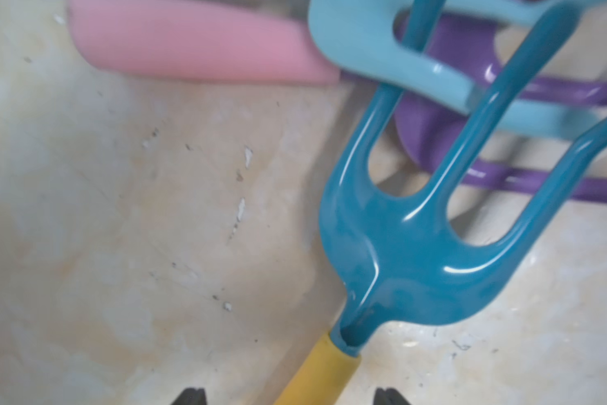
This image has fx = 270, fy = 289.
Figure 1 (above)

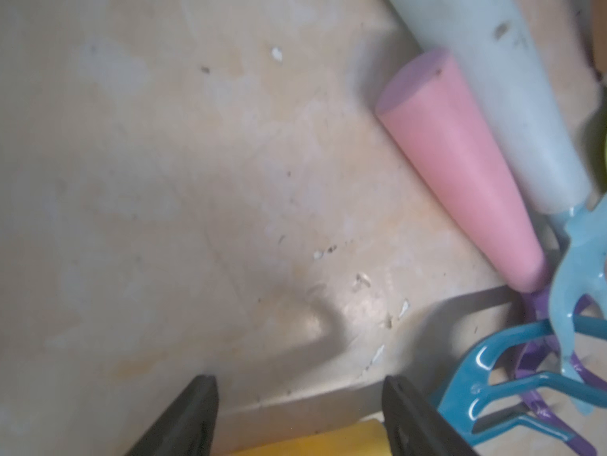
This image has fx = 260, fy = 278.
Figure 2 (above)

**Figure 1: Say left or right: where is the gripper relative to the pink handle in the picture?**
right

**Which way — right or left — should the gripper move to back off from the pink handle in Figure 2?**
left

